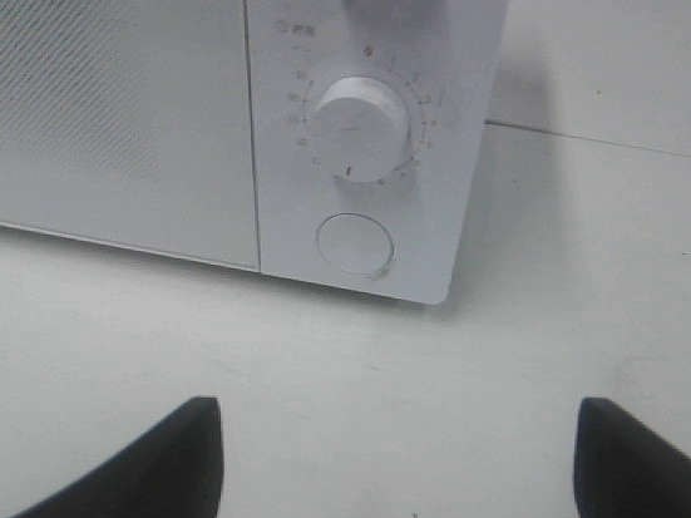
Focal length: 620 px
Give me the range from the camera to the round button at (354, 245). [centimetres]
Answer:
about 28.8 cm
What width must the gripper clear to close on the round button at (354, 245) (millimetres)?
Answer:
about 36 mm
